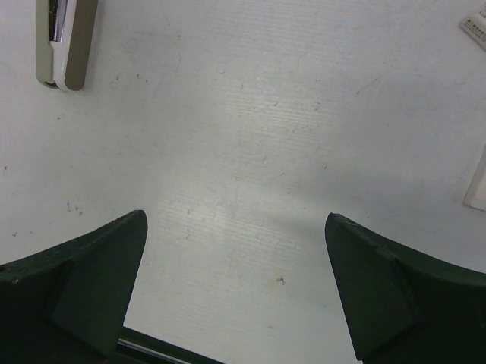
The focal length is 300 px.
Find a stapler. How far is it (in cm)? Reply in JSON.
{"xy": [64, 42], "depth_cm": 28.7}
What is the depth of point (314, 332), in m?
0.28
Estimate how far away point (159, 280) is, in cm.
31.7
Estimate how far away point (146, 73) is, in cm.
29.8
